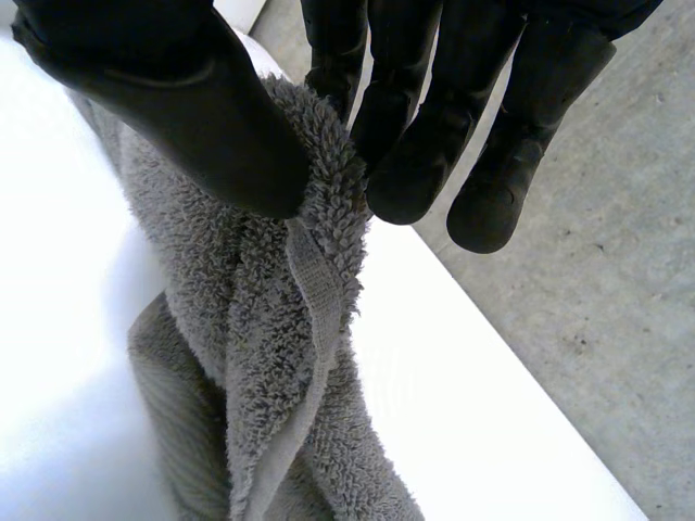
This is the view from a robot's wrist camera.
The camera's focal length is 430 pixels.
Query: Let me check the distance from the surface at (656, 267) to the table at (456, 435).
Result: Somewhere around 300 millimeters.
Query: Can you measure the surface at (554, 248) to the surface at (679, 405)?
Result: That's roughly 215 millimeters.
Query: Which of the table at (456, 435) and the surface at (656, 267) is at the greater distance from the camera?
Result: It would be the surface at (656, 267).
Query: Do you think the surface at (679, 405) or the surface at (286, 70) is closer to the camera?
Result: The surface at (679, 405) is nearer the lens.
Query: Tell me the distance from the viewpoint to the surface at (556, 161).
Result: I'd estimate 527 millimeters.
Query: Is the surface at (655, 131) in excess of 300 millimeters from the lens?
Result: Yes.
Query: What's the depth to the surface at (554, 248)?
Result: The surface at (554, 248) sits about 534 millimeters away.
